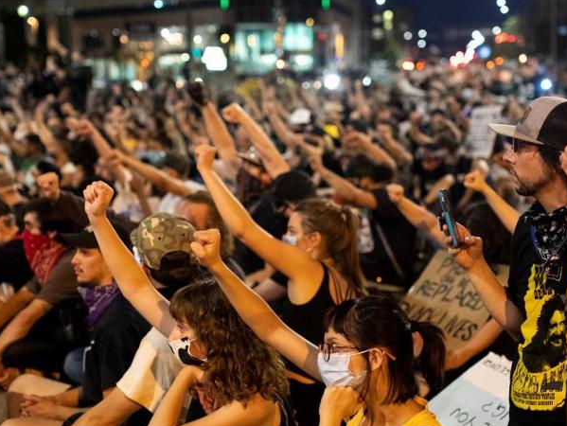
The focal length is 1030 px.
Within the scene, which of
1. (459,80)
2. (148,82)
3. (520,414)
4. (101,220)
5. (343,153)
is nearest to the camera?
(520,414)

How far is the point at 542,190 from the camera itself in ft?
11.4

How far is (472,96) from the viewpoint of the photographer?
26.3 metres

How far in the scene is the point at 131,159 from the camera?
29.7 ft

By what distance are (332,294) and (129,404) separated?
147cm

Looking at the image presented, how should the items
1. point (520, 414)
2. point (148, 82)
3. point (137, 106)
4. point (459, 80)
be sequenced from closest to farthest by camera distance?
point (520, 414) → point (137, 106) → point (459, 80) → point (148, 82)

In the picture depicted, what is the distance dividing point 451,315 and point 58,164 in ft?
22.7

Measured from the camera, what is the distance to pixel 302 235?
5.79 meters

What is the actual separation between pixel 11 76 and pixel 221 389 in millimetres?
34077

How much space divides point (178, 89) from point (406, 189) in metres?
18.2

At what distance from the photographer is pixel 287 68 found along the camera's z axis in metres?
79.6

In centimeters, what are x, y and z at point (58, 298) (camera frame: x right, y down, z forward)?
(-158, 60, 720)

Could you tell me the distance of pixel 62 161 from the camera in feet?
42.2

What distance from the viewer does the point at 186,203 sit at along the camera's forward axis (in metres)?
7.13

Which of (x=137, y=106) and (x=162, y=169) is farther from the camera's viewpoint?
(x=137, y=106)

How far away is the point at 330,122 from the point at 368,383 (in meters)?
15.3

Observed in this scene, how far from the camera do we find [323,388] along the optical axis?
5607 mm

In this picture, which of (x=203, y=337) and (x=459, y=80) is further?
(x=459, y=80)

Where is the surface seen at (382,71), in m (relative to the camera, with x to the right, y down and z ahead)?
(6.31, -9.00, 66.15)

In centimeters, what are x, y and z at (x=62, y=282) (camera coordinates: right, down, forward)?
(-155, 49, 721)

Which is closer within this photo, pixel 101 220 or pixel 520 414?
pixel 520 414

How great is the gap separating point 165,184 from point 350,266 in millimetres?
3651

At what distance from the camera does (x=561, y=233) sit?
11.4 feet
